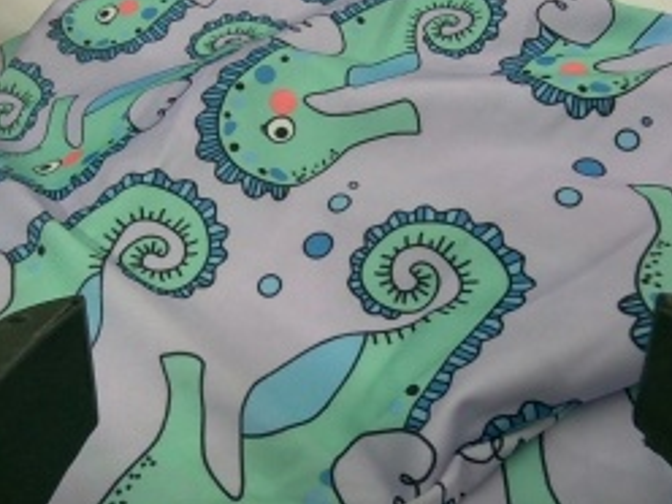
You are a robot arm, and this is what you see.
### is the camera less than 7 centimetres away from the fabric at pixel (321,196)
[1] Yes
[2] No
2

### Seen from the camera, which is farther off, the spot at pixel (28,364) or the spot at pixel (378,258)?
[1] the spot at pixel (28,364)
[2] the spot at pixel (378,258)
2

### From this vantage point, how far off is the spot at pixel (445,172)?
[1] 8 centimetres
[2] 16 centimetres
2

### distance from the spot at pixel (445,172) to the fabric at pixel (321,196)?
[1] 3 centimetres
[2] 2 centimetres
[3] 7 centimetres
1

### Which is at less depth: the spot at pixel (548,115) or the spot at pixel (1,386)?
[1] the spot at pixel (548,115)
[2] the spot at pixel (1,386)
2

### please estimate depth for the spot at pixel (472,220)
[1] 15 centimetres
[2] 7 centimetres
1

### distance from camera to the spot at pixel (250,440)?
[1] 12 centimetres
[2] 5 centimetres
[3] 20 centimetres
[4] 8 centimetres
1

